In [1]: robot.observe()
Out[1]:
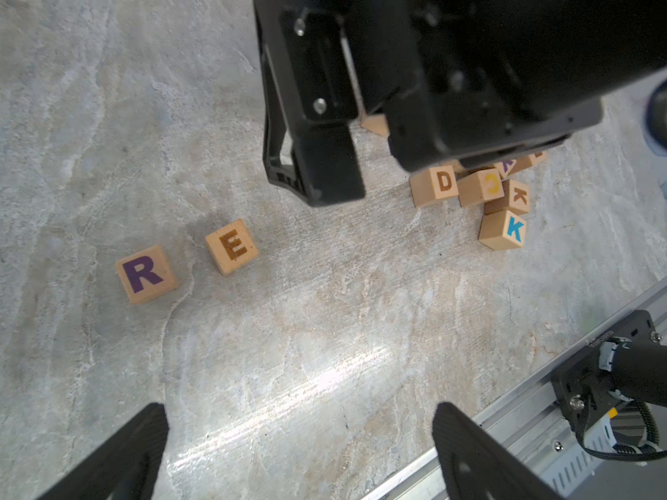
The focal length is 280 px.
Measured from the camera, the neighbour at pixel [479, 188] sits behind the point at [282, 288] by 7.1 cm.
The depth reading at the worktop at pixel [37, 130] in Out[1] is 18.1 cm.
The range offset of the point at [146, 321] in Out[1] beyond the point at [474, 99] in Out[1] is 11.4 cm.
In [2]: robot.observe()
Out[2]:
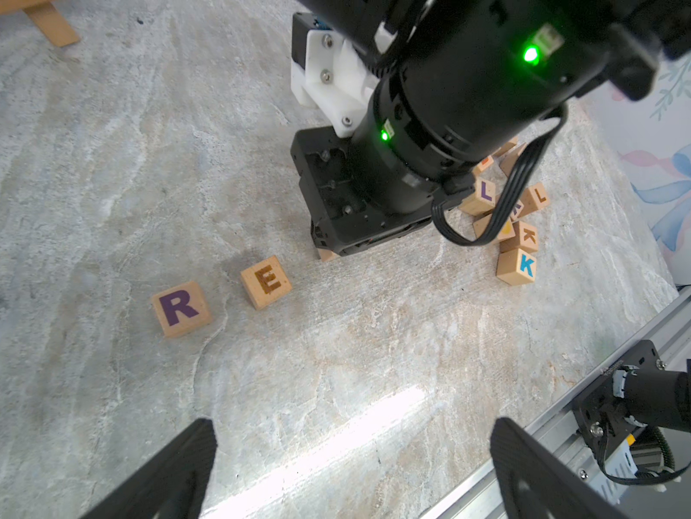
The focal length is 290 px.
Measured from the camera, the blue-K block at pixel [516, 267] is 32.7 cm away.
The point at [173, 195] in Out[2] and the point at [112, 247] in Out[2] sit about 5.7 cm from each other.
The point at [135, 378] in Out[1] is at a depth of 18.9 cm.
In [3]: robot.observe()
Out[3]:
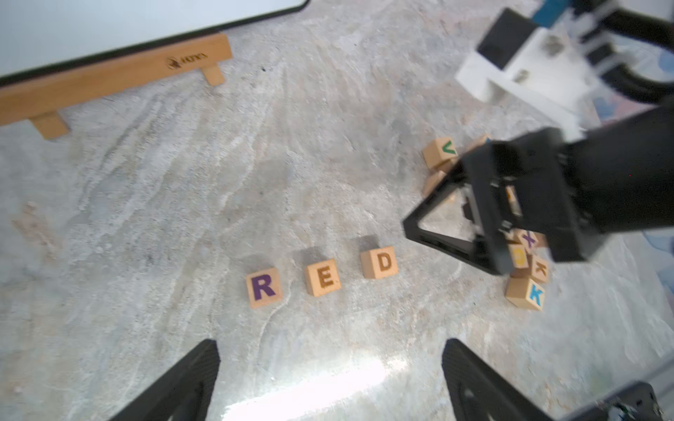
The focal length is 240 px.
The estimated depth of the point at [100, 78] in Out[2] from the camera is 24.9 cm.
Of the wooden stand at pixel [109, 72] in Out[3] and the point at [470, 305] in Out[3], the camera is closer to the wooden stand at pixel [109, 72] in Out[3].
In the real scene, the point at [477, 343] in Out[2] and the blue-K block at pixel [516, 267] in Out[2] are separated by 9.2 cm, point to point.
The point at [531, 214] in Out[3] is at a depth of 12.5 cm.
